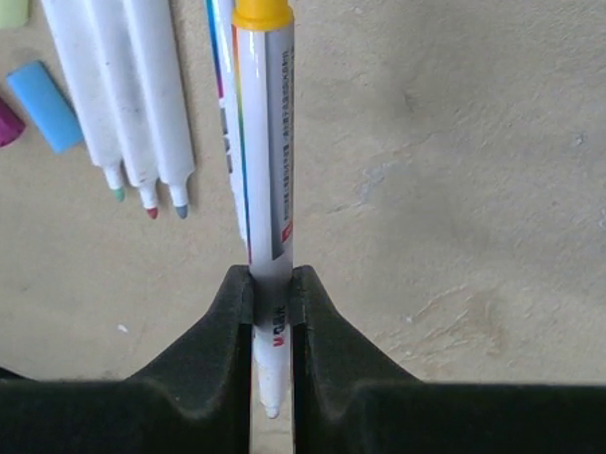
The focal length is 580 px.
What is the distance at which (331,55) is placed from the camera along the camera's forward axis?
0.159 metres

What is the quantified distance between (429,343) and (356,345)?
14.0 centimetres

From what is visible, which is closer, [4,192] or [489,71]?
[489,71]

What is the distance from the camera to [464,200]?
0.582ft

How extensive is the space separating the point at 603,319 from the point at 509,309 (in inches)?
1.13

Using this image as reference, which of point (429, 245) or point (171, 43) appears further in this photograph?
point (429, 245)

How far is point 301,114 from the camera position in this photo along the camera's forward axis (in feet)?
0.571

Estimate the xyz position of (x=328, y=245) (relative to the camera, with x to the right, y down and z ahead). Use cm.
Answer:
(0.9, 0.6, 20.6)

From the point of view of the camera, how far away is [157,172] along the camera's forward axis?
197 millimetres

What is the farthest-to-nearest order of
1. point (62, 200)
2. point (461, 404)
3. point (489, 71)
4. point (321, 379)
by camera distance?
point (62, 200) > point (489, 71) > point (321, 379) > point (461, 404)

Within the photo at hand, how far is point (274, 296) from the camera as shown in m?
0.127

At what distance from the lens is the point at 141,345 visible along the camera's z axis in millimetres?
289

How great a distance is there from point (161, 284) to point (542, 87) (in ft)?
0.555

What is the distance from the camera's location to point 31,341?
32.2cm

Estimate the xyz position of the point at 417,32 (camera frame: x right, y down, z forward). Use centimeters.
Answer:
(2.9, -5.0, 14.8)

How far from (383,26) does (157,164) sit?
0.085 m

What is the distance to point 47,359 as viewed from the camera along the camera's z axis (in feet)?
1.087

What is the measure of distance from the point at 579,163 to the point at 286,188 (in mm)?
89

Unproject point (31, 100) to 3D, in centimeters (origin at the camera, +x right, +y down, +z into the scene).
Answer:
(-9.0, -4.2, 18.7)

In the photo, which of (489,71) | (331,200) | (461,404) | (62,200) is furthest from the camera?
(62,200)

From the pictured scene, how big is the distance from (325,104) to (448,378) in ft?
0.415

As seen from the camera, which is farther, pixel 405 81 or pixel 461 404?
pixel 405 81

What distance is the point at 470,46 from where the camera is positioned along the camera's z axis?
0.147 meters
